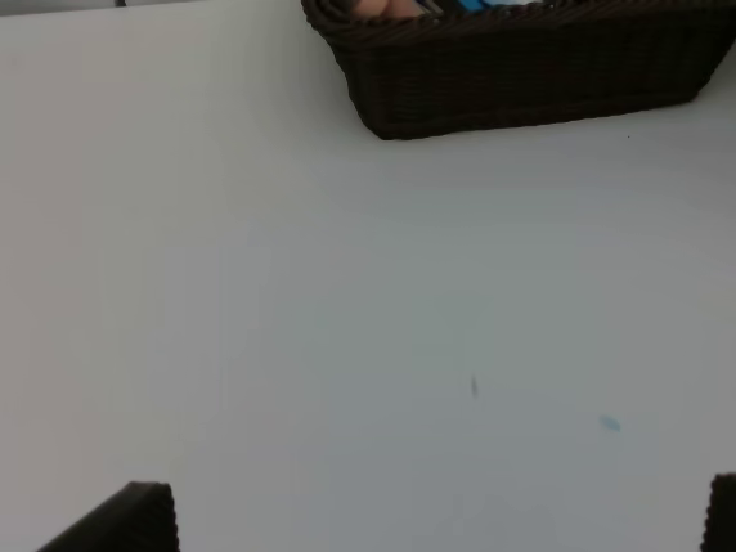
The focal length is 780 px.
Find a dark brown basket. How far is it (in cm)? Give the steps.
Position in the image: (529, 77)
Opposite edges: (341, 70), (714, 70)
Span in pixels = 714 - 341 = 373 px
Actual span ~ 21.7 cm
Distance = focal length * actual span / span in pixels = 780 * 21.7 / 373 = 45.4 cm
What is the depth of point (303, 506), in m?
0.353
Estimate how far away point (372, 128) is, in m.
0.473
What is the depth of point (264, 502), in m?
0.354
